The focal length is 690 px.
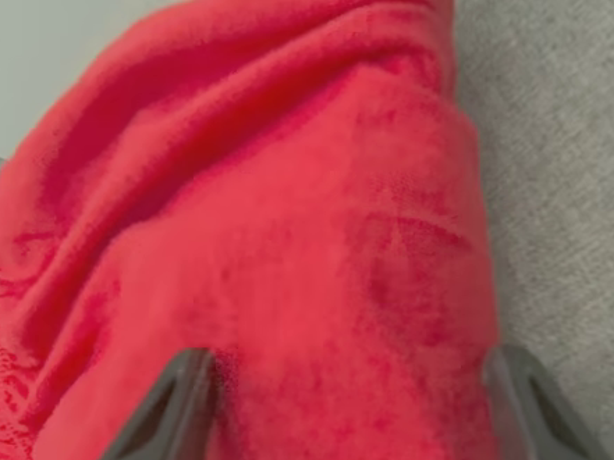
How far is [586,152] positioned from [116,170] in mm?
85

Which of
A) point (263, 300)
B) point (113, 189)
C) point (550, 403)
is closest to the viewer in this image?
point (550, 403)

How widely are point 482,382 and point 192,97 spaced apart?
7.1 centimetres

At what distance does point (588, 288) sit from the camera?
0.338ft

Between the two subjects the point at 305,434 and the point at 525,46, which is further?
the point at 525,46

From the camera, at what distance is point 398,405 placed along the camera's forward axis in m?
0.10

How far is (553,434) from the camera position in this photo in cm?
8.4

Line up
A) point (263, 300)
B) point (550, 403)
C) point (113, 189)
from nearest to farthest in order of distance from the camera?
point (550, 403) → point (263, 300) → point (113, 189)

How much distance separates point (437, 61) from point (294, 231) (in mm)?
35

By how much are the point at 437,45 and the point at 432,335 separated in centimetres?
4.5

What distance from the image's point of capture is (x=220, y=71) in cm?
12.5

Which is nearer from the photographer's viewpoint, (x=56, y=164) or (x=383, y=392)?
(x=383, y=392)

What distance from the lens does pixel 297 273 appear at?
10.7cm

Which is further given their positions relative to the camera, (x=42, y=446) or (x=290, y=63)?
(x=42, y=446)

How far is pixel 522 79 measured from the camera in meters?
0.12

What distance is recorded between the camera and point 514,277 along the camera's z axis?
4.45 inches

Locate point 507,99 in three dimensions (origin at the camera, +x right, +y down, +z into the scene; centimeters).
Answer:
(3.6, -2.3, 12.5)

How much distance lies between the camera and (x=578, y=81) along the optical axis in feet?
0.38

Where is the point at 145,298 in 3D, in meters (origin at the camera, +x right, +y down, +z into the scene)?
(-0.030, 0.013, 0.127)

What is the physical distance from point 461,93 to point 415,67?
2.6 centimetres

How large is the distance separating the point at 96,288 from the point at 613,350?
9.7cm

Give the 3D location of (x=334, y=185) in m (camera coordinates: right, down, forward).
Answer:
(0.004, -0.006, 0.106)

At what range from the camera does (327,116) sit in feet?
0.37
